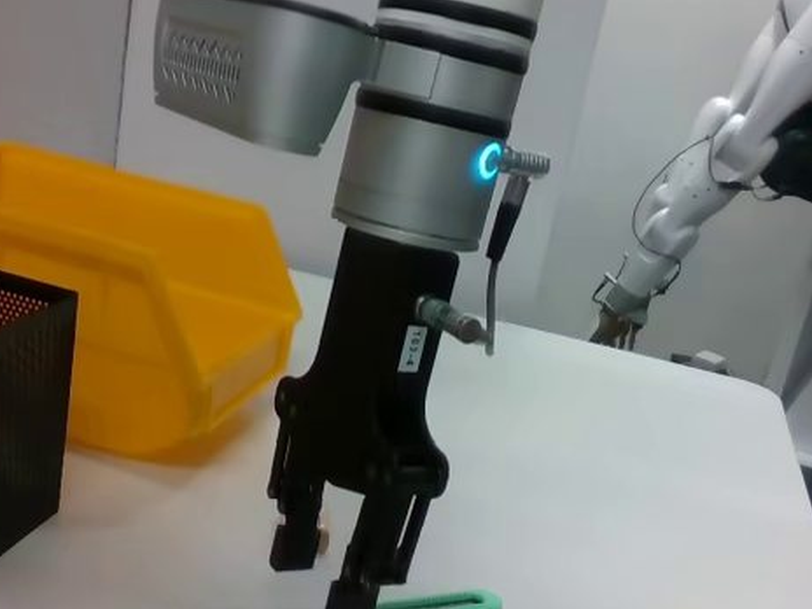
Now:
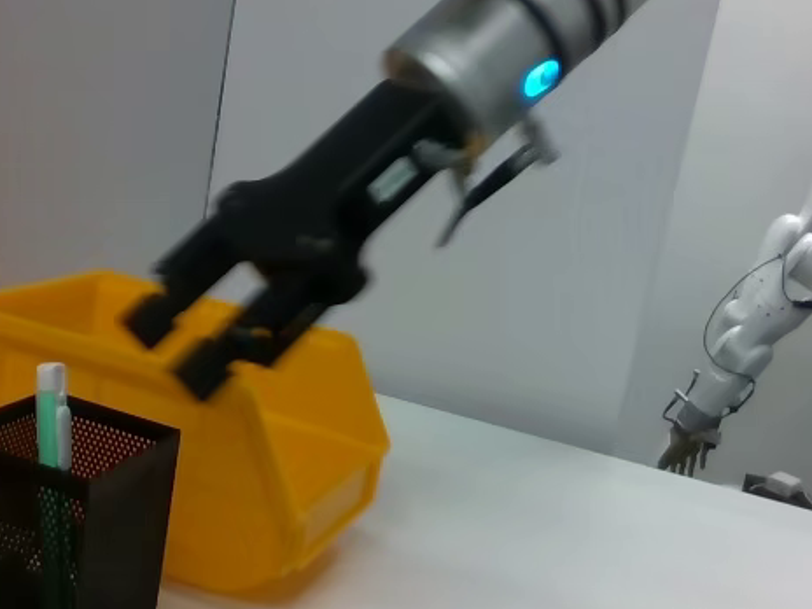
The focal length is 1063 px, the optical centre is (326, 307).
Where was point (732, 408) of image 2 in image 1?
[659, 289]
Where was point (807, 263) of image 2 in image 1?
[733, 144]
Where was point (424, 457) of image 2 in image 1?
hidden
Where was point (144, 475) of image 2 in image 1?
[40, 335]
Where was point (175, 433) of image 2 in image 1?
[72, 295]
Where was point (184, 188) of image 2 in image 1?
[98, 62]
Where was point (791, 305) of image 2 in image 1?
[717, 186]
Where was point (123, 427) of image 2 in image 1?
[20, 291]
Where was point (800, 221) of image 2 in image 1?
[730, 103]
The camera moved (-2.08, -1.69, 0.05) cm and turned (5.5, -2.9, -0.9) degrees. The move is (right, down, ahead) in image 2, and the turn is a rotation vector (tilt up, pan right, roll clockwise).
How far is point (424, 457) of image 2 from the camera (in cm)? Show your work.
Match in image 1: hidden, so can't triangulate
Depth ≈ 79.9 cm
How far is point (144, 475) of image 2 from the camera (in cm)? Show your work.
Match in image 1: (40, 335)
Lens distortion: small
Corrected for the turn = (40, 335) rotated by (-5.5, 2.9, 0.9) degrees = (94, 433)
Shift in x = 94 − 144 = -50 px
Pixels from centre = 94 − 326 = -232 px
Depth = (focal length × move right − pixels from centre × move ahead) ÷ shift = (1063 × (-2.08) − (-232) × 0.05) ÷ (-50) = (-2211.04 − (-11.6)) ÷ (-50) = -2199.44 ÷ (-50) = 44.0 cm
